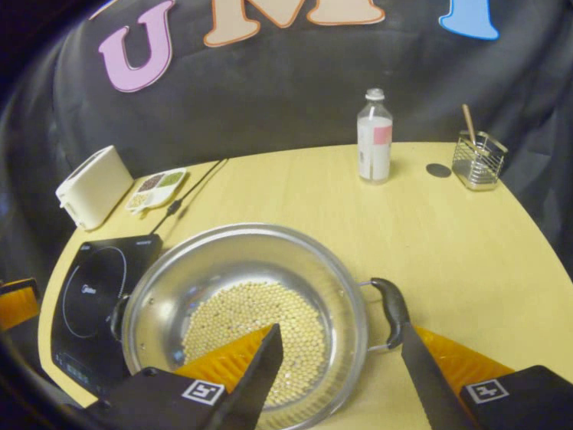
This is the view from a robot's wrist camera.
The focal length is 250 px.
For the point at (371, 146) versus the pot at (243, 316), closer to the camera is the pot at (243, 316).
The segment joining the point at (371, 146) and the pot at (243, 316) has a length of 0.358 metres.
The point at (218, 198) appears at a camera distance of 0.518 metres.
